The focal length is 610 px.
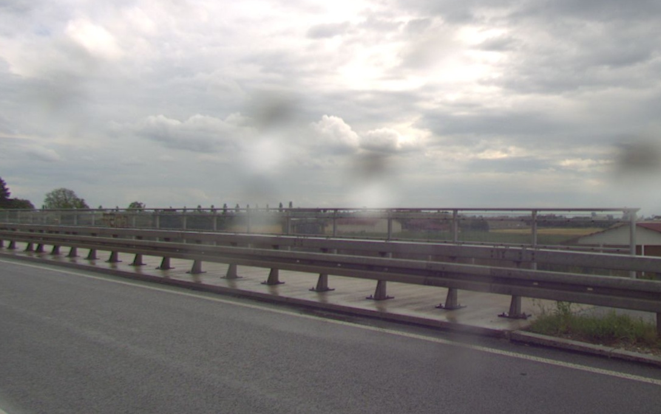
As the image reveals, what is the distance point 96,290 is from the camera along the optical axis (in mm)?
11733

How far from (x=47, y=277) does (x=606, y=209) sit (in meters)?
11.6

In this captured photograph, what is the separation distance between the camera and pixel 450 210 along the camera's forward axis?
1182 cm

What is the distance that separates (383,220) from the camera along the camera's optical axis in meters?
13.2

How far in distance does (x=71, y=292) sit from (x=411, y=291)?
5.91m

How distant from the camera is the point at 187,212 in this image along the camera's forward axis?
1969 centimetres

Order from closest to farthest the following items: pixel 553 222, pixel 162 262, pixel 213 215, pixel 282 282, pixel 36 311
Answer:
pixel 36 311 → pixel 553 222 → pixel 282 282 → pixel 162 262 → pixel 213 215

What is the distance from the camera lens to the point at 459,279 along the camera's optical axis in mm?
7468

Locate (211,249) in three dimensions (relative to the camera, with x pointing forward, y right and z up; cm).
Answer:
(1189, -219, -77)

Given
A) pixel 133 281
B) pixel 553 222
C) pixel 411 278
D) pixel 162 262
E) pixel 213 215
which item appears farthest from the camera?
pixel 213 215

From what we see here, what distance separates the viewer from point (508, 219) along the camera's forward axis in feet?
36.0

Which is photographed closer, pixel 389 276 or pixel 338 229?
pixel 389 276

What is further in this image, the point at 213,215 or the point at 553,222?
the point at 213,215

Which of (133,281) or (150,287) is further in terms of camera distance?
(133,281)

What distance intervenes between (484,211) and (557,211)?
159 cm

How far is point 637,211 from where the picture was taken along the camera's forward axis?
902 cm

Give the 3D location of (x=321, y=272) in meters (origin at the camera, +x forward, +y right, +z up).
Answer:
(9.43, -0.11, -0.97)

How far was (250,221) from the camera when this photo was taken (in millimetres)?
17313

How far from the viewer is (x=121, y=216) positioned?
23.5m

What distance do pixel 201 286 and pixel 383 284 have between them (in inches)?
152

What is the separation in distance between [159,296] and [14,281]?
461cm

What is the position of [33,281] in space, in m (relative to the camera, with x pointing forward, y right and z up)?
(13.42, -5.97, -1.46)

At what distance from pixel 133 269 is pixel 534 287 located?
10.2 meters
